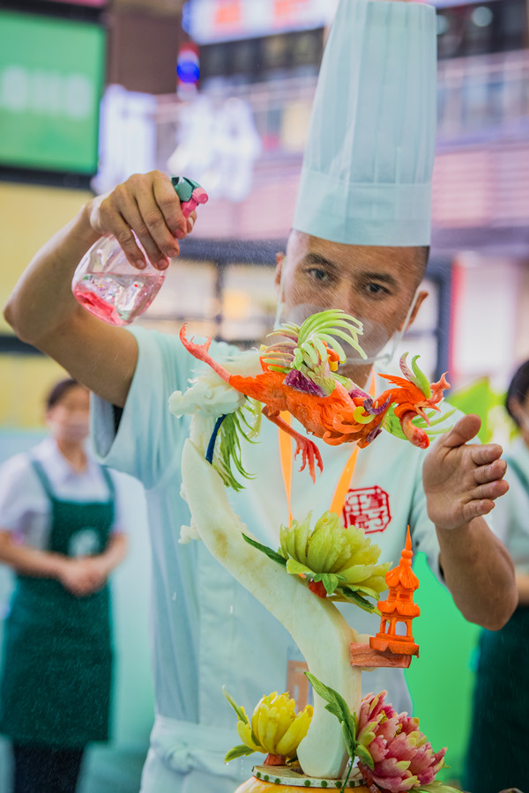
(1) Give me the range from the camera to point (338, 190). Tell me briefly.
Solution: 1.62 meters.
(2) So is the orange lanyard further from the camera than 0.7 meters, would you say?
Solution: Yes
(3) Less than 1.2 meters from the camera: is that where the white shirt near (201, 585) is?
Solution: No
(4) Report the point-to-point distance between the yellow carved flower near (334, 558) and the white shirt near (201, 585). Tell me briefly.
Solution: Just about 0.38 meters.
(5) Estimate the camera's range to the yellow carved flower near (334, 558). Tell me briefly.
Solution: I'd estimate 1.31 meters.
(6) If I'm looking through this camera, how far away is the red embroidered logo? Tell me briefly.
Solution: Looks like 1.59 meters.
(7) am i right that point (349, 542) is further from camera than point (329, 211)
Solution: No
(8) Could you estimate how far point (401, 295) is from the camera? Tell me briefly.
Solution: It's about 1.59 meters away.
